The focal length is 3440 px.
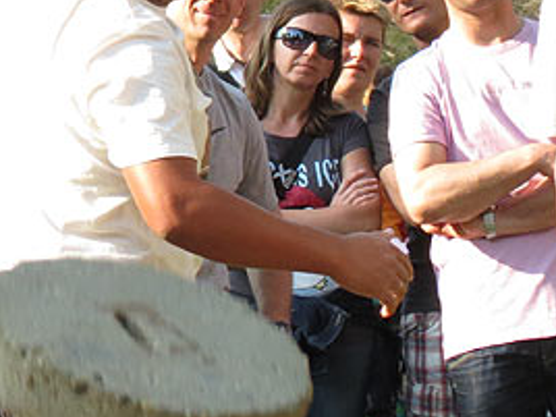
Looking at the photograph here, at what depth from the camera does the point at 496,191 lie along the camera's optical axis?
372 inches

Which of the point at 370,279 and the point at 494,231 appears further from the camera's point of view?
the point at 494,231

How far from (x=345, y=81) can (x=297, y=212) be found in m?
1.88

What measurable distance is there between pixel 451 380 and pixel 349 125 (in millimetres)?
1648

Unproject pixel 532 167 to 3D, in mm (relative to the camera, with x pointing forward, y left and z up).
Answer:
(9376, -690, 113)

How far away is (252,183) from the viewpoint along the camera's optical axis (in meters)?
9.73

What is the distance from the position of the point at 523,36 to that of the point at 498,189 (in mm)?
799

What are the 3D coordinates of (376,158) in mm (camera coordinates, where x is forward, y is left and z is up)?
(11215, -321, 162)

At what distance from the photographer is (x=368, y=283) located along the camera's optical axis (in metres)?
6.58

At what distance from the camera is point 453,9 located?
10107 millimetres

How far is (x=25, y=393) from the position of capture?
5.39 metres

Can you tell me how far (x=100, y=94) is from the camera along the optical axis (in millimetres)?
6360

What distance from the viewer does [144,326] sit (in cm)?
571

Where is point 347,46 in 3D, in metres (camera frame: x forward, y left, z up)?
(12.64, -0.26, 0.59)

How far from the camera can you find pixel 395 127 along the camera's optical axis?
32.9 ft

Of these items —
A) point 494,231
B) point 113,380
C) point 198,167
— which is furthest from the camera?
point 494,231

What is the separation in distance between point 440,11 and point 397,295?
18.6 feet

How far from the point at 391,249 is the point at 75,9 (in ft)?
2.52

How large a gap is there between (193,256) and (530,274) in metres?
2.78

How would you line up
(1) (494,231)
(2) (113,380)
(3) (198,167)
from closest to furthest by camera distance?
(2) (113,380) → (3) (198,167) → (1) (494,231)

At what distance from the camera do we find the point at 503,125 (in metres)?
9.86

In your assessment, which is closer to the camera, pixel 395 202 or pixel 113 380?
pixel 113 380
